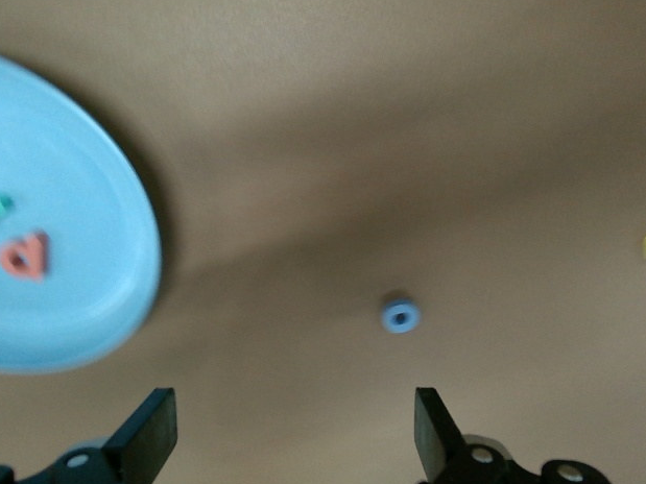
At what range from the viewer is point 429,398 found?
0.14 m

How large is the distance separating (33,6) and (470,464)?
0.918 ft

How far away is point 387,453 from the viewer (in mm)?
358

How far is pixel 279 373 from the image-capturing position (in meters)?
0.31

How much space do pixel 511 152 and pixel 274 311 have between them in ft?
0.63

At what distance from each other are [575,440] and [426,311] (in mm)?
214

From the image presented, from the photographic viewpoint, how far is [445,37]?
22.8 cm

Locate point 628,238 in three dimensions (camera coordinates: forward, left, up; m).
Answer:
(0.288, -0.219, 0.003)

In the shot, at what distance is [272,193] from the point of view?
0.26 metres

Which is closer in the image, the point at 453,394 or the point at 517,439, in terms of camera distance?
the point at 453,394

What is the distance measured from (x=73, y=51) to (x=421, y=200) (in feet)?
0.72

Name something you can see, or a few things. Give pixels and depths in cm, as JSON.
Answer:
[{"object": "blue plate", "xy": [79, 301], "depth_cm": 27.1}]

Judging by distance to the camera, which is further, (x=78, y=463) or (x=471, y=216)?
(x=471, y=216)

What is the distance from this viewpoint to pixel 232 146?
0.24 meters

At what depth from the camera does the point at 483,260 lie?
0.940 feet

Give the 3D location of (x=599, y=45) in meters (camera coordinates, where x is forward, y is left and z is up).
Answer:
(0.236, -0.162, 0.115)

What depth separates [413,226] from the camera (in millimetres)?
273
